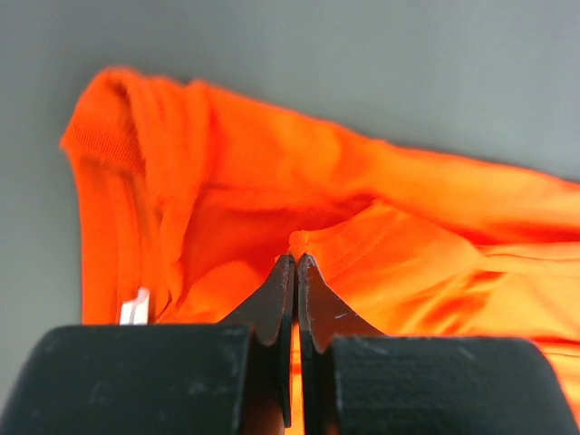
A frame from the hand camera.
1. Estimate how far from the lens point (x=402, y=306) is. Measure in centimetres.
~24.2 centimetres
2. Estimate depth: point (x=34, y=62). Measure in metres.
~0.166 metres
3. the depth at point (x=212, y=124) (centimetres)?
~18.3 centimetres
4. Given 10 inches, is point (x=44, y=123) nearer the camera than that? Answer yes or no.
yes
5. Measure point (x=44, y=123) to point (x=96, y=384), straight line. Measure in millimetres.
~188 millimetres
